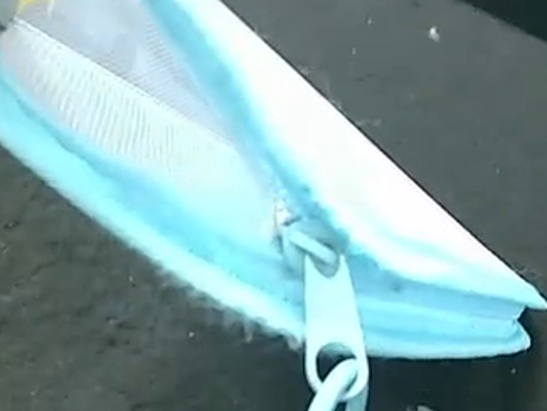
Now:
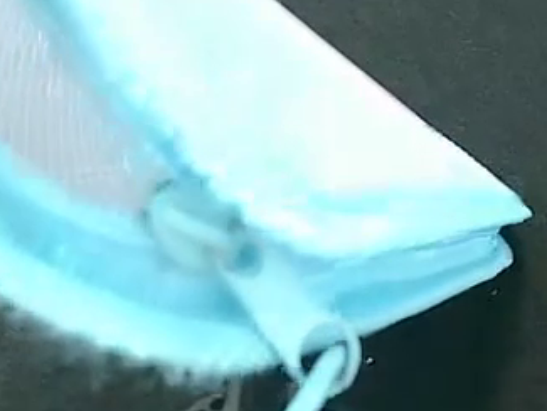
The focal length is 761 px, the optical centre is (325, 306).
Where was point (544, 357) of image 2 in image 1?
out of view
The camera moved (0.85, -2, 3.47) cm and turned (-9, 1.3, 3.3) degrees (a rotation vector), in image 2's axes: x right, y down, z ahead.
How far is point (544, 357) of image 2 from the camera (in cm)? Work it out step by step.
Same point in image 1: out of view, so can't triangulate
Depth ≈ 24.2 cm
